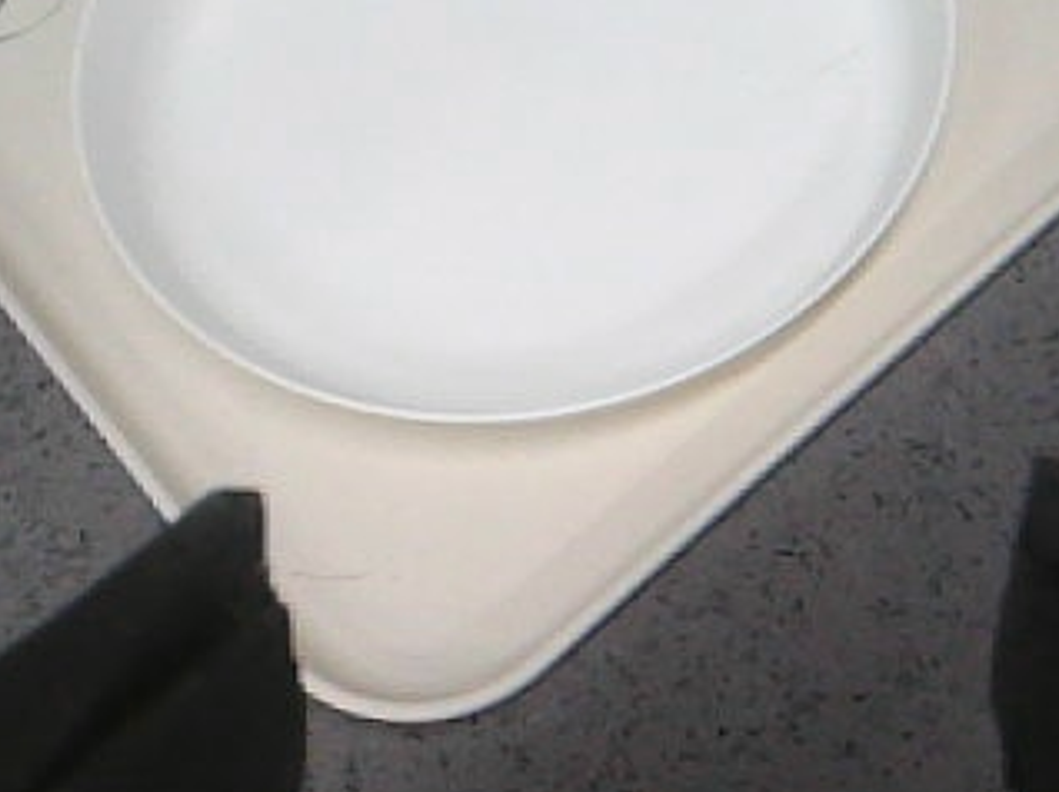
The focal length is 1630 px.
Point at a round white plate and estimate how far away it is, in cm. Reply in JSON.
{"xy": [514, 58], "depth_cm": 35.8}
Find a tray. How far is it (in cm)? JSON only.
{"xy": [447, 557], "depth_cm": 30.2}
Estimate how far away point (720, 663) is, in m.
0.289
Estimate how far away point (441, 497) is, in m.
0.309
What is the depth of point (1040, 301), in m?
0.320
